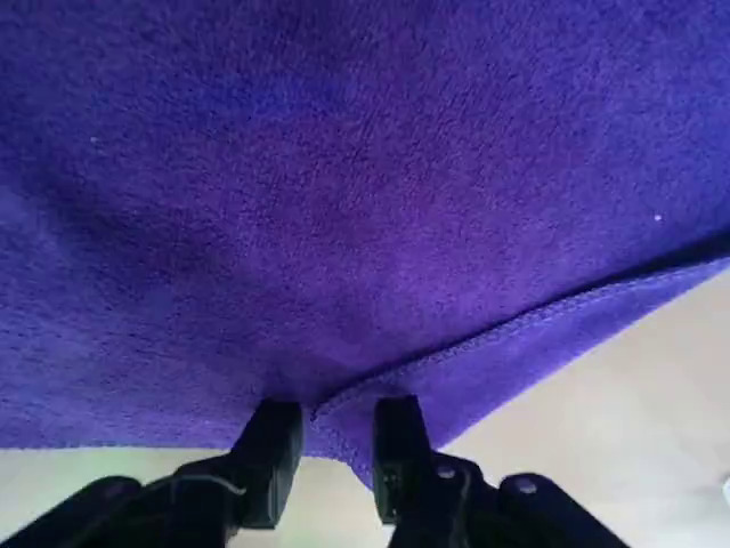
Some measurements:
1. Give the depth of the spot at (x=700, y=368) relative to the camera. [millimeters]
Maybe 200 mm.
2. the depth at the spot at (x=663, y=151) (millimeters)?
Roughly 113 mm from the viewpoint.
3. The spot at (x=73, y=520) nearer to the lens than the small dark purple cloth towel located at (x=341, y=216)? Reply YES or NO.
YES
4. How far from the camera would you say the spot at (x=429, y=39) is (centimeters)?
Roughly 8.6 cm from the viewpoint.
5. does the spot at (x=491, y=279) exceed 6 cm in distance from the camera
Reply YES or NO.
YES
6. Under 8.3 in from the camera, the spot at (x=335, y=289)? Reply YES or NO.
YES
